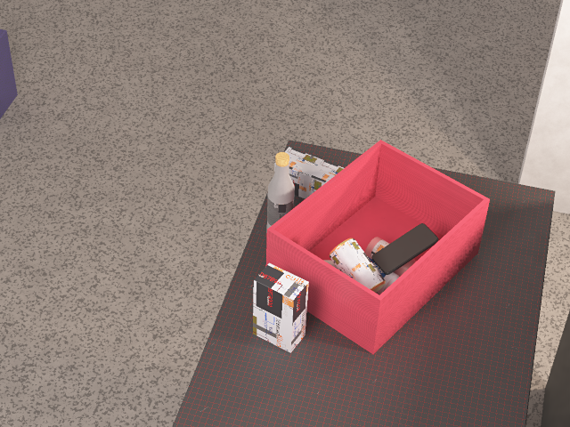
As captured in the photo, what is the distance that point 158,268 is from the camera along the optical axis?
354.0 cm

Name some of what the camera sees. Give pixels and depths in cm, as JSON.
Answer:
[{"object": "can", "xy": [356, 264], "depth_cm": 234.5}, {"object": "phone", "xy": [404, 248], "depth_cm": 243.6}]

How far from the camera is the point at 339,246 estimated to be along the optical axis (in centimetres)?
235.7

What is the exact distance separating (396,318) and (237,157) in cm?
169.8

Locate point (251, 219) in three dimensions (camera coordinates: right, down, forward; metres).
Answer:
(-0.111, 0.019, 3.714)

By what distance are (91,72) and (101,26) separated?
0.311 meters

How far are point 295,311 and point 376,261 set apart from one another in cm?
27.4

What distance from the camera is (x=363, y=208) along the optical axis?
8.710ft

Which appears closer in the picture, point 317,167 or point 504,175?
point 317,167

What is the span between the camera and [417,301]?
2.393 meters

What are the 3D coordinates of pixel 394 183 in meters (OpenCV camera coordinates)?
(0.258, -0.070, 2.614)

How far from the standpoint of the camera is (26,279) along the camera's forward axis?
348.6 centimetres

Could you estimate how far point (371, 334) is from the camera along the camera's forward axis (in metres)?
2.303

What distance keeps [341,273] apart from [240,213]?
149.3 cm

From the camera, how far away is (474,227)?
2.454 meters

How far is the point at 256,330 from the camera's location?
7.722 feet

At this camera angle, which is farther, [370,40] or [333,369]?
[370,40]

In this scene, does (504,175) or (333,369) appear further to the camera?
(504,175)
